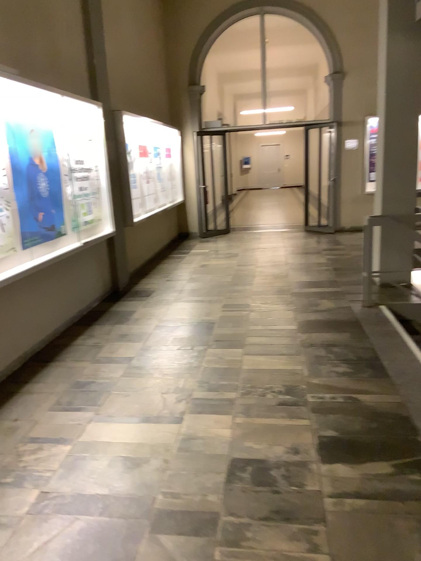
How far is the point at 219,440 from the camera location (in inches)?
101

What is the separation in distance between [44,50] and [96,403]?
3279 mm

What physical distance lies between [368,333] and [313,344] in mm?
545

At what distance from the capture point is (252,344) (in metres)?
3.90

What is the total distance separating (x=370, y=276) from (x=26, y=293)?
341 centimetres

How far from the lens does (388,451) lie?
2396mm

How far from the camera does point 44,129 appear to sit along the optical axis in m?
4.14

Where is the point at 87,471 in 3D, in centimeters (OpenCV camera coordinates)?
(-62, 100, 236)

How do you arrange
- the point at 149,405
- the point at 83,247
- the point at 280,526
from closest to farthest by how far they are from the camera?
the point at 280,526
the point at 149,405
the point at 83,247

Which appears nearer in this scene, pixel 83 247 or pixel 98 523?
pixel 98 523

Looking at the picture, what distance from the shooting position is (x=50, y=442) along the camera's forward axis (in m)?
2.63

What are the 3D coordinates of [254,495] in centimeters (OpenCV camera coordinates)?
(21, 101, 214)

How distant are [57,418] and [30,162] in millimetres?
2194

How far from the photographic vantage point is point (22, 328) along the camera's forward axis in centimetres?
381

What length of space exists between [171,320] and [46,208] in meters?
1.57

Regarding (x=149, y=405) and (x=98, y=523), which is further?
(x=149, y=405)

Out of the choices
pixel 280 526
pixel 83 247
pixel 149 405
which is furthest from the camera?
pixel 83 247

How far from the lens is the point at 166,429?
2.70m

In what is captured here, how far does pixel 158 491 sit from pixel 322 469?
808 millimetres

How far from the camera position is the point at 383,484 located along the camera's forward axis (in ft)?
7.11

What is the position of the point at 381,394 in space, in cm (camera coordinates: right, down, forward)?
(110, 77, 299)

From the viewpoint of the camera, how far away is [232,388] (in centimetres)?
316

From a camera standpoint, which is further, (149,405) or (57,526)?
(149,405)
